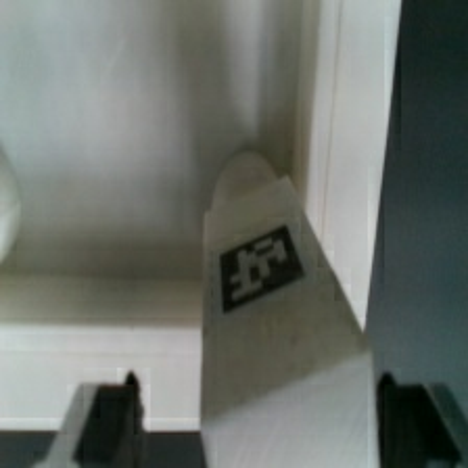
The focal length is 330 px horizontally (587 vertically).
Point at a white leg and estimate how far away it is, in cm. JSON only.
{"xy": [268, 314], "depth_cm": 7.3}
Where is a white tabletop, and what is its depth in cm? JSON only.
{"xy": [126, 147], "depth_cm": 14.1}
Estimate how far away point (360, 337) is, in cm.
6.2
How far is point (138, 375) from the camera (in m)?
0.132
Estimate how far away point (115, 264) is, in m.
0.150
